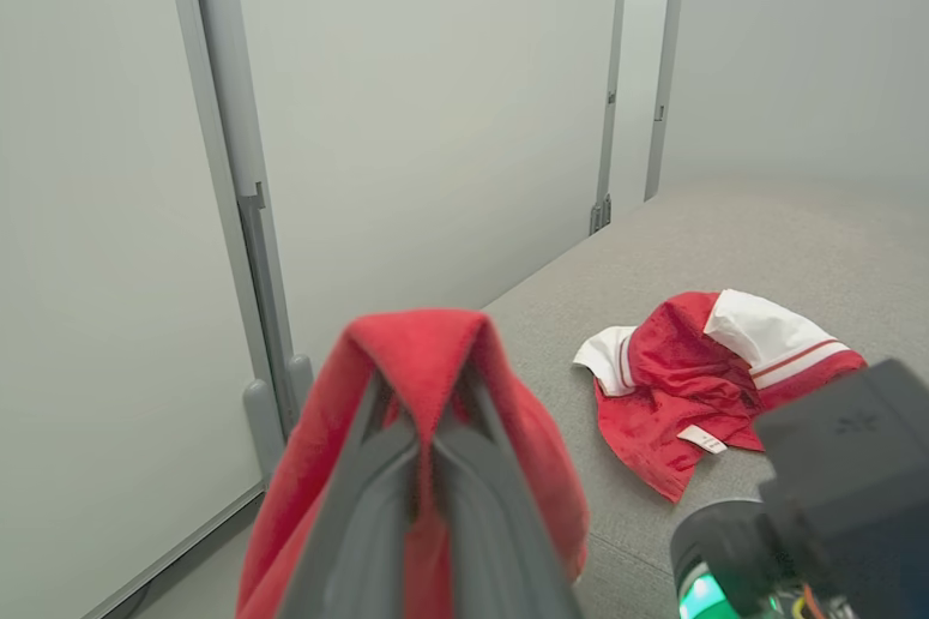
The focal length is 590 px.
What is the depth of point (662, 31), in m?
1.38
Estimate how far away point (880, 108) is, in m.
1.18
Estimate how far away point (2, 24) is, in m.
0.48
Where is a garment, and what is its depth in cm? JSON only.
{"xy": [724, 356], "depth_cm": 49.0}
